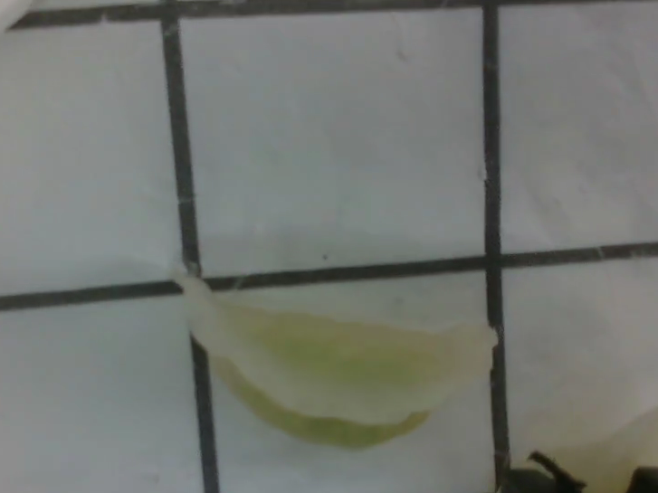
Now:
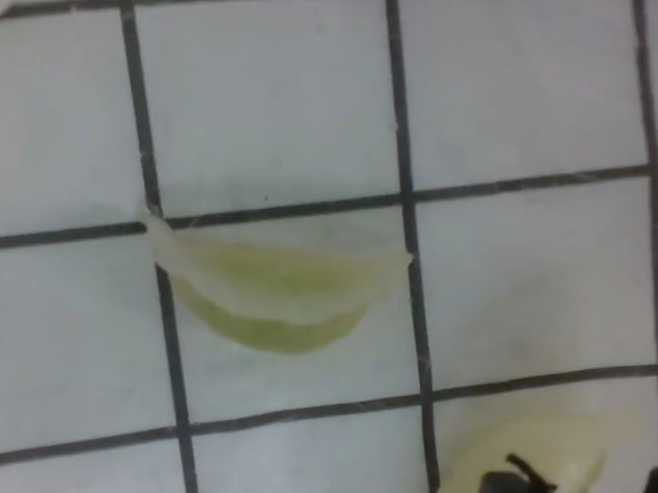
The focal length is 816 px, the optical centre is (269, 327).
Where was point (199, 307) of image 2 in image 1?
[244, 393]
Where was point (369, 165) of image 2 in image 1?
[450, 221]
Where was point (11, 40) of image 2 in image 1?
[25, 55]
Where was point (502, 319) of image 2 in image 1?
[598, 409]
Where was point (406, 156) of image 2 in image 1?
[495, 213]
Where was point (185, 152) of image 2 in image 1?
[232, 201]
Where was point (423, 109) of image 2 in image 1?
[519, 157]
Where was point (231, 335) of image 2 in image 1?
[276, 420]
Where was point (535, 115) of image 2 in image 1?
[653, 169]
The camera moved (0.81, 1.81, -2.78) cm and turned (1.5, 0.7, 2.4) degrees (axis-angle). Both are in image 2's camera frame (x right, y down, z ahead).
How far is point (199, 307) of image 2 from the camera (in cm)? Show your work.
Same point in image 1: (244, 393)
Lens distortion: small
Corrected for the turn = (244, 393) rotated by (-1.5, -0.7, -2.4) degrees = (237, 416)
Disparity in y = 416 - 307 = 109 px
Pixels from centre = 416 - 327 = 89 px
Depth = (focal length * move down - pixels from centre * move ahead) / disparity = (816 * 1.81 - 89 * (-2.78)) / 109 = (1476.96 - (-247.42)) / 109 = 1724.38 / 109 = 15.8 cm
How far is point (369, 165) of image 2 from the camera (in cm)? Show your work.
Same point in image 1: (450, 221)
Lens distortion: small
Corrected for the turn = (450, 221) rotated by (-1.5, -0.7, -2.4) degrees = (435, 236)
Disparity in y = 236 - 165 = 71 px
Pixels from centre = 236 - 327 = -91 px
Depth = (focal length * move down - pixels from centre * move ahead) / disparity = (816 * 1.81 - (-91) * (-2.78)) / 71 = (1476.96 - 252.98) / 71 = 1223.98 / 71 = 17.2 cm
